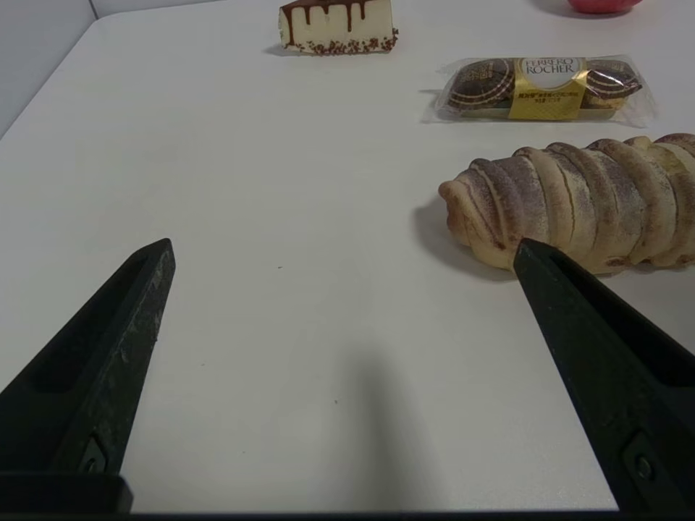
Is the separation between the spot at pixel [213, 387] and the camera under 40cm?
=> Yes.
How far is the spot at pixel [285, 312] away from the spot at pixel [199, 56]? Report lengths in cm. Number only.
=> 36.4
I want the one farther from the camera, the spot at pixel [182, 334] or the spot at pixel [314, 165].
=> spot at pixel [314, 165]
How far away from the viewer does the spot at pixel [531, 461] sit? Report lengths in cm. Number only.
=> 19.9
How far does the camera sit from the spot at pixel [285, 312]? Report lengths in cm. Number only.
=> 25.7
Say how far the spot at pixel [213, 387] is from the spot at pixel [314, 165]. Report lengths in cm. Number only.
=> 18.2
